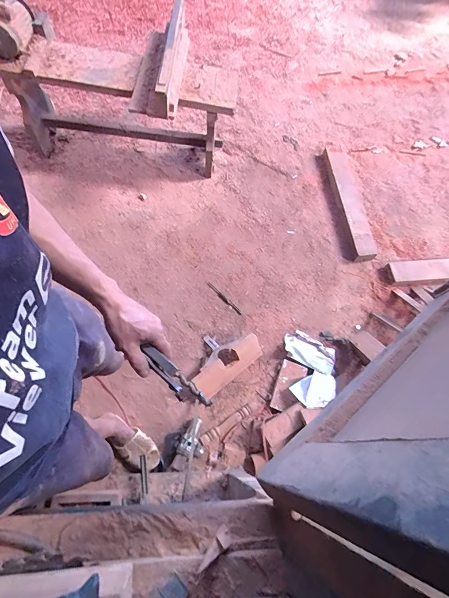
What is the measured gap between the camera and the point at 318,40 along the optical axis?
2.14 metres

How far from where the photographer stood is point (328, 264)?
153.0cm

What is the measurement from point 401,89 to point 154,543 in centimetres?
256.7

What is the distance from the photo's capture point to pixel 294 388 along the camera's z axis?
1247 mm

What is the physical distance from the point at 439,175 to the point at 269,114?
978 millimetres

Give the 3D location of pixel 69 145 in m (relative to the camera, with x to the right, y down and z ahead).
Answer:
(-0.791, -0.782, 1.661)

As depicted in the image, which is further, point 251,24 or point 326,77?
point 251,24

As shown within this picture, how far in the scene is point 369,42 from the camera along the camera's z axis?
7.190 ft

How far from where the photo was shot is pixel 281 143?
178.4 centimetres

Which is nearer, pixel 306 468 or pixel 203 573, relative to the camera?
pixel 306 468

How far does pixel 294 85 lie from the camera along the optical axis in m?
1.96

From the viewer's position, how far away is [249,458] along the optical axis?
3.832ft

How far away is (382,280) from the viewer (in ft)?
4.94

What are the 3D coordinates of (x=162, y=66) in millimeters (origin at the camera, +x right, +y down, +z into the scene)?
(-219, -827, 1155)

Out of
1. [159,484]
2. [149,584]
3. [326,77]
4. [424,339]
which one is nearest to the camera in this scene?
[149,584]

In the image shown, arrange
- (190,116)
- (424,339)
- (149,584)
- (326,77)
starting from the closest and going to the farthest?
(149,584) → (424,339) → (190,116) → (326,77)

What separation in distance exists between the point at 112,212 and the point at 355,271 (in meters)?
1.18

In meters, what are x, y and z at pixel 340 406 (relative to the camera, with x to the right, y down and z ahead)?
(0.182, 0.168, 0.508)

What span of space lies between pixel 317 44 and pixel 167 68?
4.936 ft

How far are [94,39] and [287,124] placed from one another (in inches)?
52.57

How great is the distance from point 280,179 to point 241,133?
39.9cm

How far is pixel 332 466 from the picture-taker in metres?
0.34

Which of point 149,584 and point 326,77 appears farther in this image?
point 326,77
